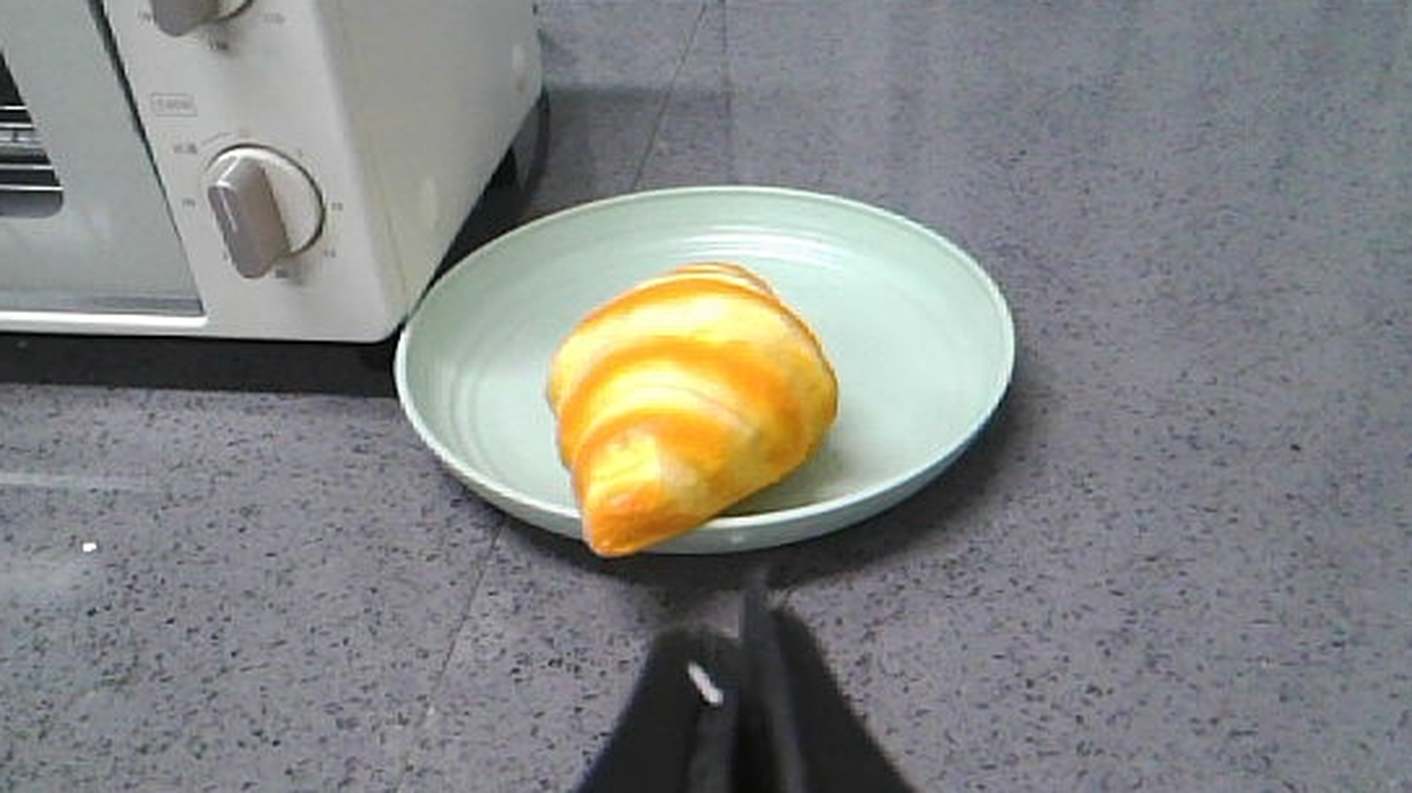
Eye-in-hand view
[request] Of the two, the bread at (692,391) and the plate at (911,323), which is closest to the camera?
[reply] The bread, it seems.
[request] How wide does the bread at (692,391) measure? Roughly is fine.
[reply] Around 8 cm, I'd say.
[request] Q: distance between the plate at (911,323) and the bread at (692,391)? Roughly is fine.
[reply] That's roughly 13 cm.
